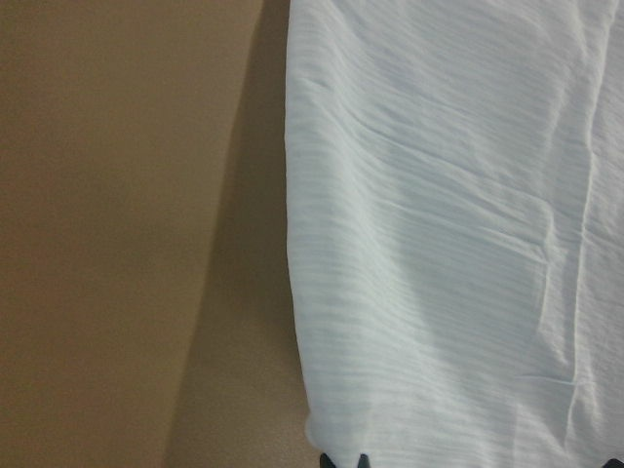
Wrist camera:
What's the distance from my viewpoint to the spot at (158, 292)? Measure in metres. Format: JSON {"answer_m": 0.190}
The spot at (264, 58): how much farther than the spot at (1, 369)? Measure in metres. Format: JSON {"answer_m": 0.030}
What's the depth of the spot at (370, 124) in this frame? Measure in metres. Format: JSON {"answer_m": 0.216}
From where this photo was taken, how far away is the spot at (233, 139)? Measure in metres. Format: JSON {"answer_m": 0.200}
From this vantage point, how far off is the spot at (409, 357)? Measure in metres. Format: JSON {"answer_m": 0.211}
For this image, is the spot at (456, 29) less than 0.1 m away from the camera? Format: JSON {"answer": false}
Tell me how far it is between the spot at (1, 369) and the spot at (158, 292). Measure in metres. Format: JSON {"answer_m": 0.064}
